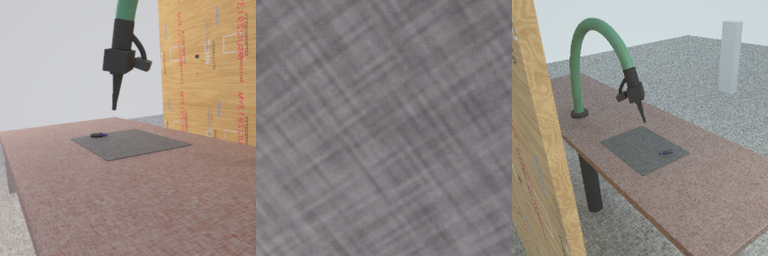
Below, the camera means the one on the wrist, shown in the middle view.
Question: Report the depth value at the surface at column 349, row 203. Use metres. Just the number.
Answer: 0.207

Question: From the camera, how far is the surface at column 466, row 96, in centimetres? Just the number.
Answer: 19.6

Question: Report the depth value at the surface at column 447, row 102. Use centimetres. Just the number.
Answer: 19.6

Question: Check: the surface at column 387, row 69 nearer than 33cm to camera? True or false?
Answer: true

